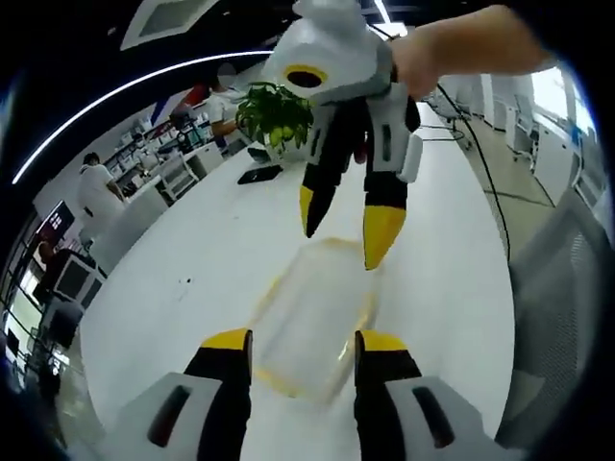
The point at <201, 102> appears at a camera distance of 423 cm.
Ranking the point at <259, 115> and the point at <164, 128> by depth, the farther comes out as the point at <164, 128>.
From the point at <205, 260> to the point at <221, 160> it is 325 cm.
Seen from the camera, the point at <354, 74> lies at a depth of 9 cm.
